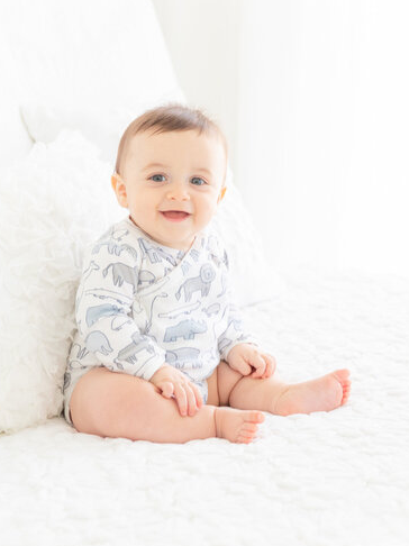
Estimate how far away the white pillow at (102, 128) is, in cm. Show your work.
Edge pixels: (20, 114), (184, 103)
Actual size ~ 31.1 cm
Apparent size = sqrt((184 - 20)**2 + (114 - 103)**2) = 164 px
Focal length ~ 880 px
Depth = focal length * actual size / apparent size = 880 * 31.1 / 164 = 166.9 cm
